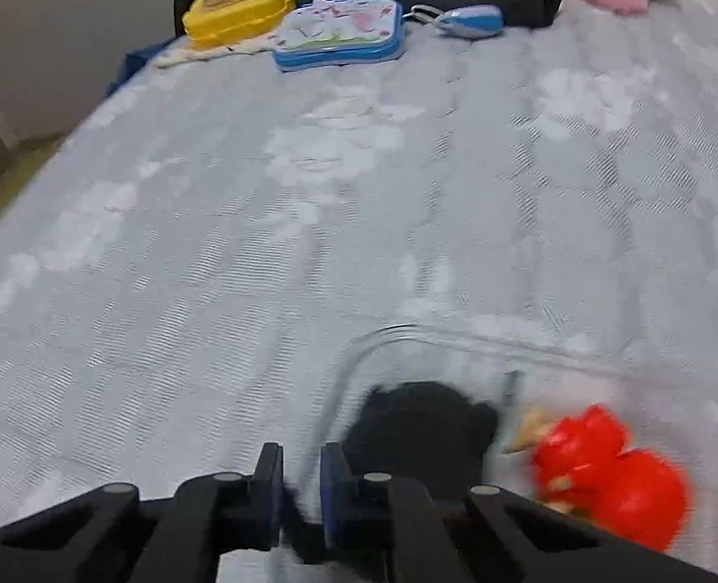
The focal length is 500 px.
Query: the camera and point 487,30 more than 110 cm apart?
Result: Nope
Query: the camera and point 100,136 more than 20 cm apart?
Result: Yep
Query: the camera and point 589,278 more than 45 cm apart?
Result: Nope
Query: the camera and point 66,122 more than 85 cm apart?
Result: Yep
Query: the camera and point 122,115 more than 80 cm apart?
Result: Nope
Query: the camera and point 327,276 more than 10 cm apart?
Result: Yep
